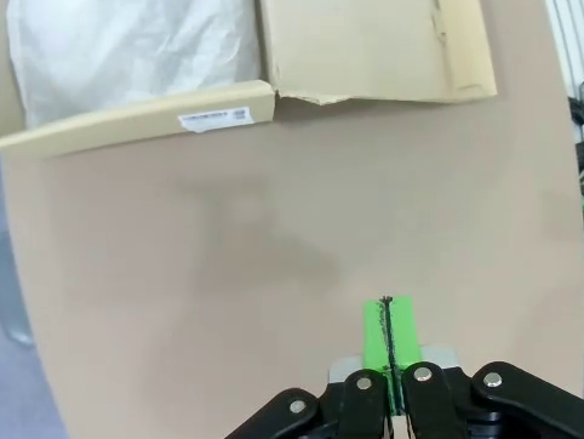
Quick one: depth of the box @ [356, 4]? (in millimetres)

314

what is distance of the point at [26, 171] to the camera
(in millimetres)

365

Distance of the point at [497, 43] from the lens? (in millimetres)

379

What's the distance from my viewpoint to the point at [162, 206]? (in millimetres)

373

Could you check which is nearer to the camera, the point at [354, 245] or the point at [303, 66]?

point at [303, 66]

Need depth of the point at [497, 11] from the camera. (in millimetres)

377

Need depth of the point at [132, 148] from the camera. (in millimetres)

369

